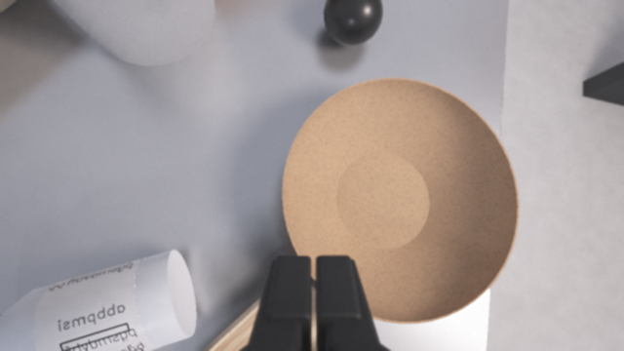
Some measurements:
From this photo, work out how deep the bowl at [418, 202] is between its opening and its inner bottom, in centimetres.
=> About 3.7 cm
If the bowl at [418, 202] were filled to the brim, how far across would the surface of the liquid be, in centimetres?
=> About 13.6 cm
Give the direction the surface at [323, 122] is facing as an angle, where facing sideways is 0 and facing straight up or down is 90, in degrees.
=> About 36°
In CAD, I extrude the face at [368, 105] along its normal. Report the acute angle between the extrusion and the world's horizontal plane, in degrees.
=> About 42°
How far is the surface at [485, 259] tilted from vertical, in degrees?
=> About 33°
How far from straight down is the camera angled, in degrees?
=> About 12°
